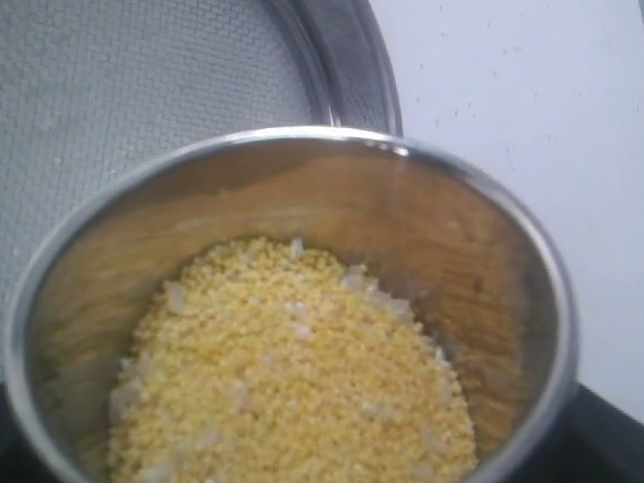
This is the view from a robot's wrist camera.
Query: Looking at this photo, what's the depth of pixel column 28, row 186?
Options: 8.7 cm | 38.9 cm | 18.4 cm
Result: 18.4 cm
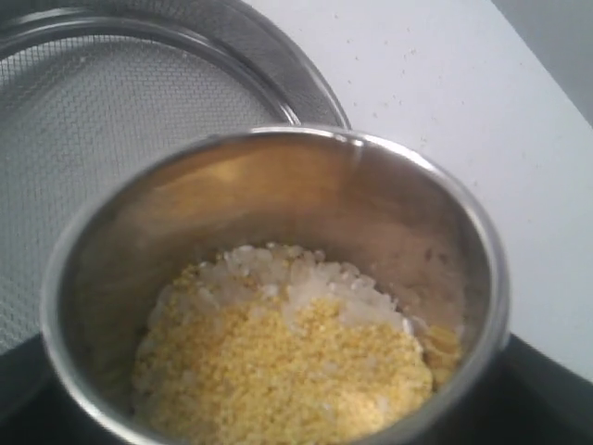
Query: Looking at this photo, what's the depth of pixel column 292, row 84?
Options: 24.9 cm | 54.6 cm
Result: 24.9 cm
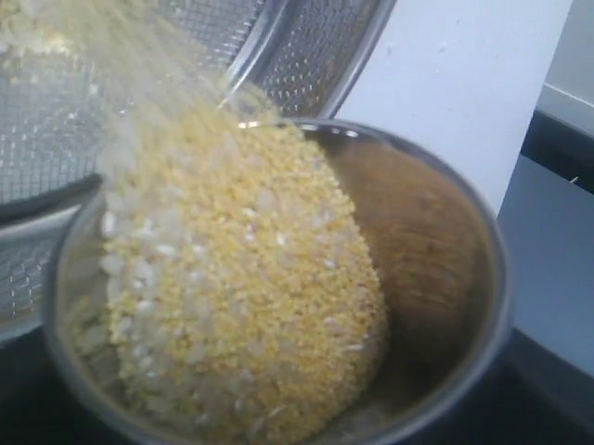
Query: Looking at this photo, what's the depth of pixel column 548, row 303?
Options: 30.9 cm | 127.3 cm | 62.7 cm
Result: 62.7 cm
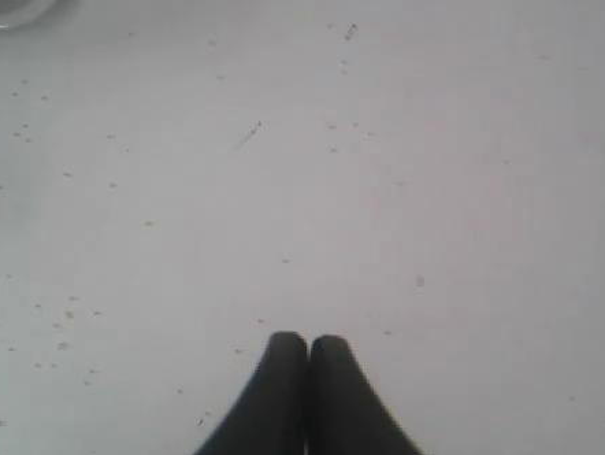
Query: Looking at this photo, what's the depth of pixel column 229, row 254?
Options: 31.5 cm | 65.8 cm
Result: 31.5 cm
